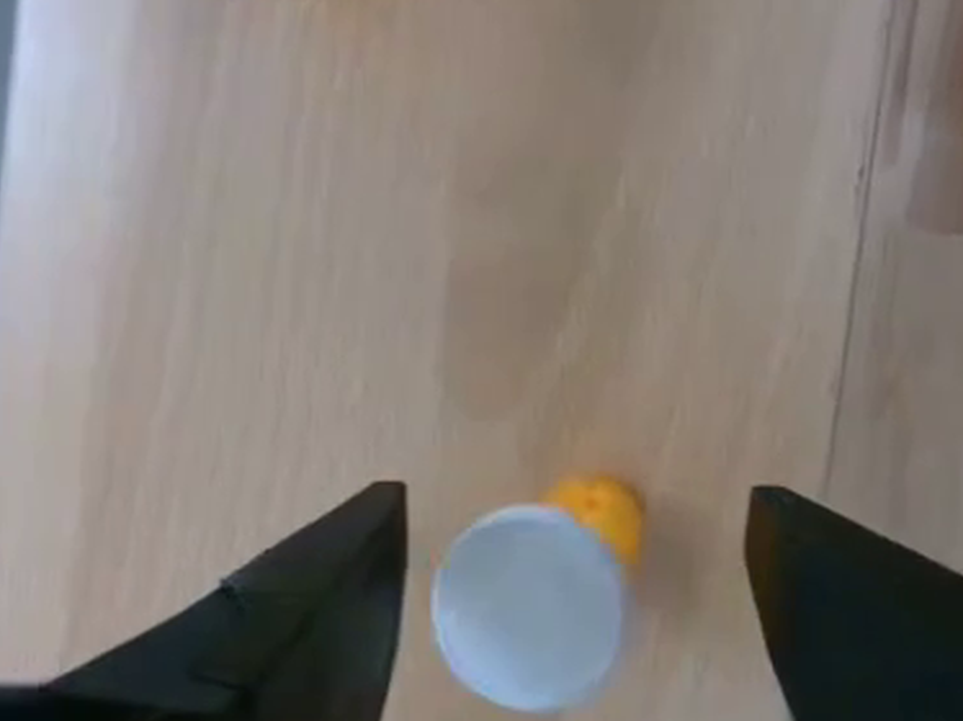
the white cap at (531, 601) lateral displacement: 9 millimetres to the left.
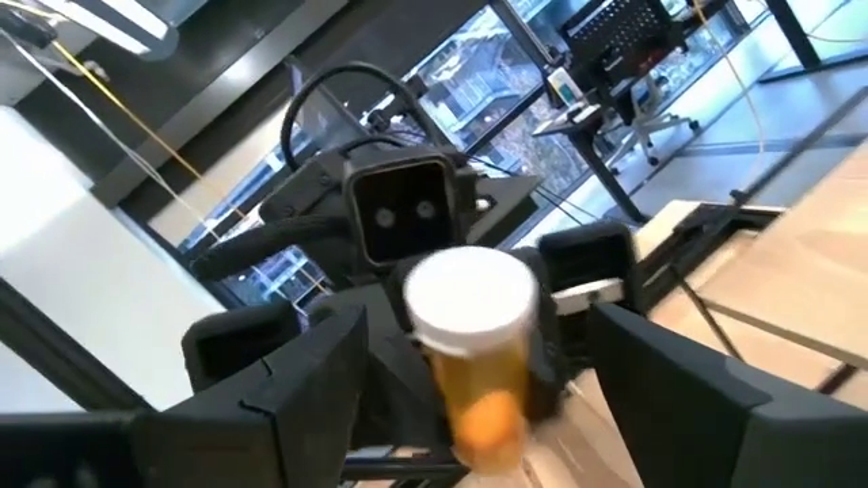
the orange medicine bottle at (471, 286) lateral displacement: 4 millimetres to the left.
